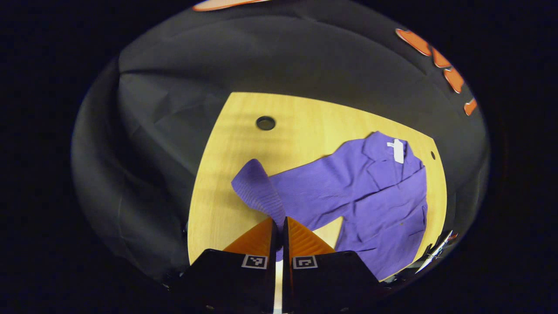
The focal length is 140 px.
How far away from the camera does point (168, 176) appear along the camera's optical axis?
500 millimetres

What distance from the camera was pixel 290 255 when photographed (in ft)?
0.24

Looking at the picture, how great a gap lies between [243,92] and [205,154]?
27.7 centimetres

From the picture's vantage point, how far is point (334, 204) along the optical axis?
28.0cm

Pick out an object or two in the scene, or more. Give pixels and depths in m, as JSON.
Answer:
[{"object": "counter", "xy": [218, 174], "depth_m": 0.295}]

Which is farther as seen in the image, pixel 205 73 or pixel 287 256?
pixel 205 73

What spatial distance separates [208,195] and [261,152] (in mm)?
168

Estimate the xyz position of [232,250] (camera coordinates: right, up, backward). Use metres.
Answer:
(-0.033, -0.073, -0.076)

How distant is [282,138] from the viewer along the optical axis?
352 millimetres

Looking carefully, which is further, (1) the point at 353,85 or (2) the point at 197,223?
(1) the point at 353,85

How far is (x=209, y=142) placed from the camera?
32.8cm

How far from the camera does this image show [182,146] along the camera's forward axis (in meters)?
0.51

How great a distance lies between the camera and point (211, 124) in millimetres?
530

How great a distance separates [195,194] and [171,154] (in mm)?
390

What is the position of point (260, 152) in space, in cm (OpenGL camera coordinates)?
(-4.4, 2.1, -32.9)

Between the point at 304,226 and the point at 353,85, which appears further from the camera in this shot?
the point at 353,85

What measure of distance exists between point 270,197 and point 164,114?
1.945ft

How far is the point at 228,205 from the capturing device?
0.872 feet
